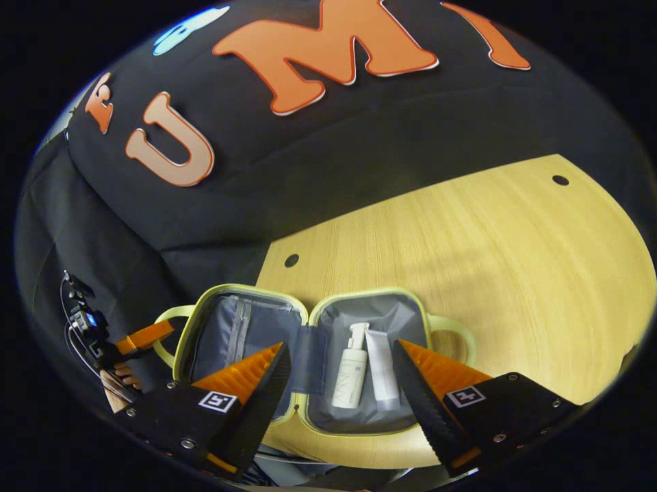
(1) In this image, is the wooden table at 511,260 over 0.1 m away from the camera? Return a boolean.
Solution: true
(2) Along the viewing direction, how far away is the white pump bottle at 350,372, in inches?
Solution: It's about 11.7 in away.
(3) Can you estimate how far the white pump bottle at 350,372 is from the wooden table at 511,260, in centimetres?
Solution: About 38.6 cm apart.
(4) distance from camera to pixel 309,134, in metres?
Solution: 0.411 m.
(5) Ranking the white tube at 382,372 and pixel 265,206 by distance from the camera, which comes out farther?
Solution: Pixel 265,206, it's more distant.
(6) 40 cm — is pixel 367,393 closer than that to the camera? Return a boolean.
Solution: true
